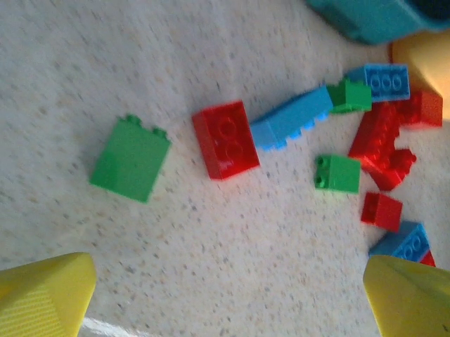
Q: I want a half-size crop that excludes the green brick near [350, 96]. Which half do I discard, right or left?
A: right
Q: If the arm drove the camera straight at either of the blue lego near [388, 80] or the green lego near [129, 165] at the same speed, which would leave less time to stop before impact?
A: the green lego
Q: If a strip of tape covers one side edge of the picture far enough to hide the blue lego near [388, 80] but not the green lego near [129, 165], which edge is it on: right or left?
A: right
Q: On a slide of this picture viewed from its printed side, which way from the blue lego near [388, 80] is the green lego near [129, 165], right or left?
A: left
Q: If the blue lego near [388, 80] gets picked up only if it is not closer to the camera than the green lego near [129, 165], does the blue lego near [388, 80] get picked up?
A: yes
